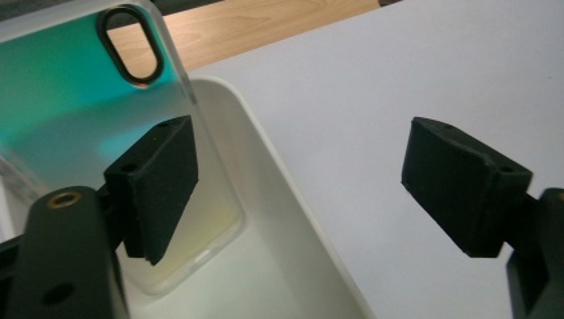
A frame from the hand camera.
How far would I have to move to get from point 379,270 to point 503,290 in a straight line? Measure in centimeters. 9.5
How far would I have to move to get from point 248,100 to point 1,134 in a straight line? Measure in centimeters. 16.8
How far would I have to move to get from point 222,89 to point 52,15 in a straight line? Measure in centimeters. 6.4
